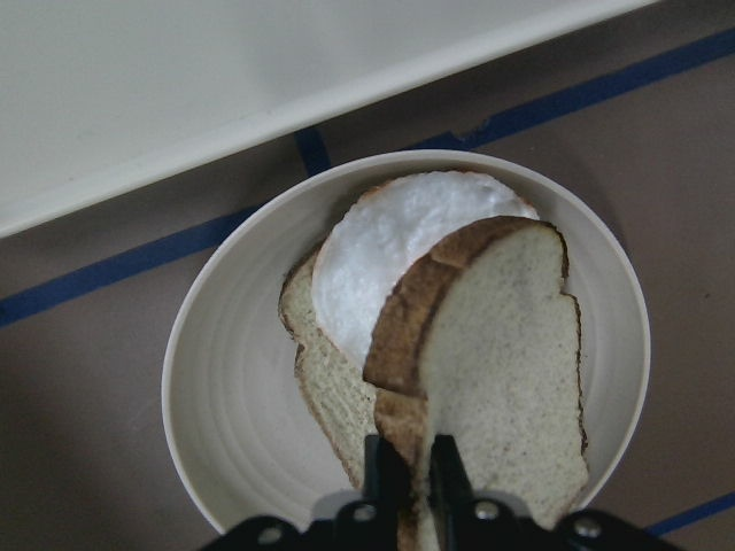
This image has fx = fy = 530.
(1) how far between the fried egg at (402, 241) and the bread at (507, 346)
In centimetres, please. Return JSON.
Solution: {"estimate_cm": 5.3}
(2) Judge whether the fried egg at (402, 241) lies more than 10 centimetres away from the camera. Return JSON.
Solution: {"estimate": true}
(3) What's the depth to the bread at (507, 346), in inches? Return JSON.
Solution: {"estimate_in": 6.7}
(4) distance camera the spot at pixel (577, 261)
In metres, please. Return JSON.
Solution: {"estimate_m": 0.216}
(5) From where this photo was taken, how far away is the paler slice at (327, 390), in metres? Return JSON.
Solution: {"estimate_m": 0.215}
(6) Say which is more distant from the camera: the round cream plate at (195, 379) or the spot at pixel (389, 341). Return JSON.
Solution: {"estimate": "round cream plate at (195, 379)"}
